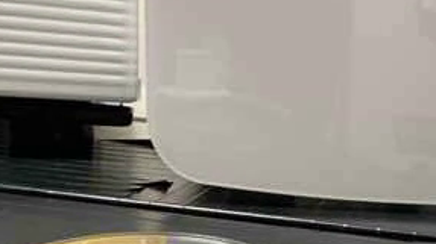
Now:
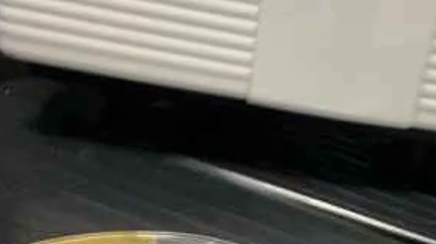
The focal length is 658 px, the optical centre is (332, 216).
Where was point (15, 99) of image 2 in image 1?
out of view
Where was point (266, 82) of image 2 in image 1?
out of view
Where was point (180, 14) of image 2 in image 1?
out of view
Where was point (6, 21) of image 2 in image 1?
out of view
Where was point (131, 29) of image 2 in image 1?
out of view
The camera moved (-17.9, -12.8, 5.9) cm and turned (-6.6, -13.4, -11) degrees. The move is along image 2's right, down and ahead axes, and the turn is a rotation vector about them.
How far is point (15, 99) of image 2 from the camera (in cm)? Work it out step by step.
Match in image 1: out of view, so can't triangulate
Depth ≈ 35.8 cm
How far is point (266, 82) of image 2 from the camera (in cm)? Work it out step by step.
Match in image 1: out of view, so can't triangulate
Depth ≈ 31.5 cm
